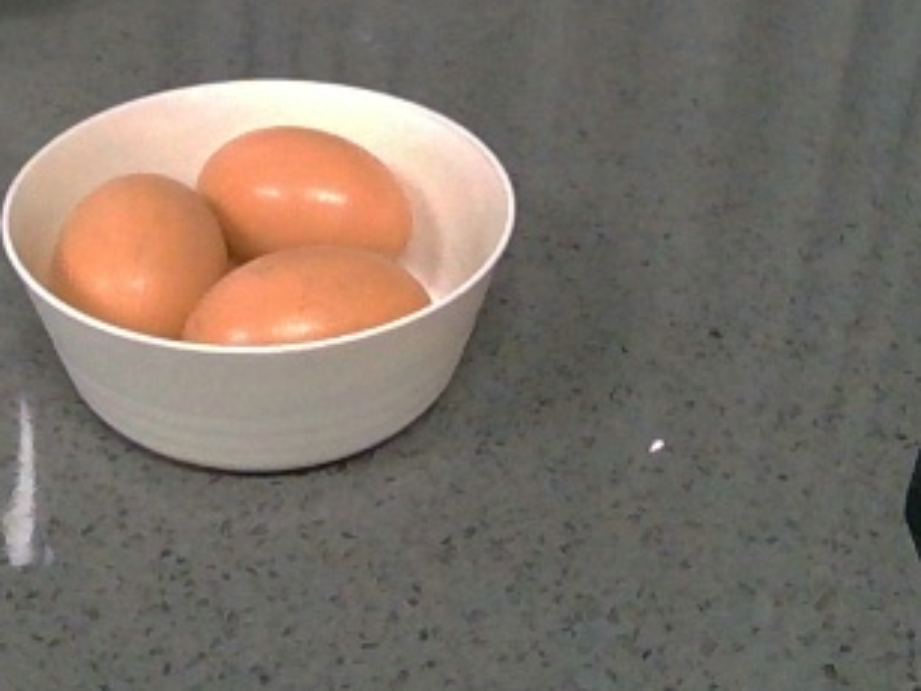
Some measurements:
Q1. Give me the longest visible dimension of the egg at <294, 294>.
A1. around 0.049 m

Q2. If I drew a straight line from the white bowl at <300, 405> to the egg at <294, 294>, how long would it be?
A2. around 0.023 m

